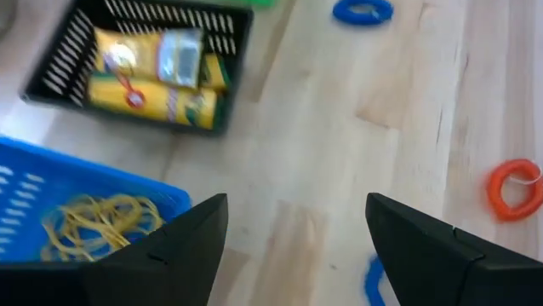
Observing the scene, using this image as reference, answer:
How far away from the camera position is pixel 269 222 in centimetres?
22.5

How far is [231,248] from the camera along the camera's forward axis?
8.61 inches

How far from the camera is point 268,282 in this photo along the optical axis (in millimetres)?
211

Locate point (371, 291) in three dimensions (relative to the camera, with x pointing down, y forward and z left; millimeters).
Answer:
(105, 205, -76)

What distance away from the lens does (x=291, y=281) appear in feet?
0.693

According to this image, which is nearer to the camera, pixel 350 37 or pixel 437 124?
pixel 437 124

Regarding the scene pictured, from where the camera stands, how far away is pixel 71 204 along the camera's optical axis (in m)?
0.222

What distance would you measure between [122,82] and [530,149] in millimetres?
356

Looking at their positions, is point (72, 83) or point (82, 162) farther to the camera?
point (72, 83)

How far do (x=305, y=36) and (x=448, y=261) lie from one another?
260 millimetres

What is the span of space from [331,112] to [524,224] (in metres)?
0.185

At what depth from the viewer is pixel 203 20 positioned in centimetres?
23.7

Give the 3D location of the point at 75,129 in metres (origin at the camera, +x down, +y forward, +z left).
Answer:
(-0.021, 0.248, 0.177)

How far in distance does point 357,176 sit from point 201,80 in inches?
6.02

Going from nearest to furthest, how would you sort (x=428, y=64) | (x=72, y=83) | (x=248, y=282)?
(x=248, y=282)
(x=72, y=83)
(x=428, y=64)

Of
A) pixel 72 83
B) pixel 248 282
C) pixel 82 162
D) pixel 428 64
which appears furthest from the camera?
pixel 428 64

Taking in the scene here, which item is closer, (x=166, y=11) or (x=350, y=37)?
(x=166, y=11)

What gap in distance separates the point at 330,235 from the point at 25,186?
0.798 ft

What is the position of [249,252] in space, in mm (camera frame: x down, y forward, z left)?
(79, 218, 17)

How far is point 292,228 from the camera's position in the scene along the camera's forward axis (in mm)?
224

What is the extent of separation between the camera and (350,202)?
9.06 inches

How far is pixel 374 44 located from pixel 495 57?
0.123 meters

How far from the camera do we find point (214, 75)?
243 mm
